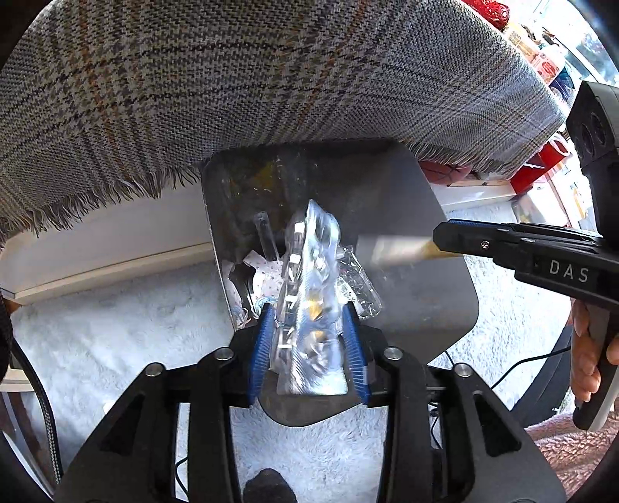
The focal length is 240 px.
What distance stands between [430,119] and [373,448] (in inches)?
18.97

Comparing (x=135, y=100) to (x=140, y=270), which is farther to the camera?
(x=140, y=270)

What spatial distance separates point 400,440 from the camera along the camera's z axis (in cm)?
4.0

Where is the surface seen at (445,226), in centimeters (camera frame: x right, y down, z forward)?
(8.5, -1.4, 13.1)

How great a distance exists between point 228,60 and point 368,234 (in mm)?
140

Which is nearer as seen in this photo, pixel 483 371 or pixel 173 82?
pixel 173 82

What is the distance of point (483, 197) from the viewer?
20.45 inches

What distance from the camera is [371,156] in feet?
0.63

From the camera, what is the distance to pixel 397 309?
0.502 feet

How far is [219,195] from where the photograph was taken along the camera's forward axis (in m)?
0.15

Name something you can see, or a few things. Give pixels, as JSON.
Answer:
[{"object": "small clear tube", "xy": [265, 236]}]

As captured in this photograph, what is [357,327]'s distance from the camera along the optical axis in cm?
9.2

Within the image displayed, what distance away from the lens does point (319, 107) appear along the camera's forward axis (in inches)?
5.19

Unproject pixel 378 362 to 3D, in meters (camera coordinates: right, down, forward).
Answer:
(0.024, 0.039, 0.073)

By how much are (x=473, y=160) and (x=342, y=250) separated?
24.5 cm

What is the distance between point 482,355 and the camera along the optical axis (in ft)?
1.32

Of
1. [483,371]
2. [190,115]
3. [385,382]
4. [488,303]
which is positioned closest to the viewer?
[385,382]

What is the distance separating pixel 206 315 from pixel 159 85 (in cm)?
32.4
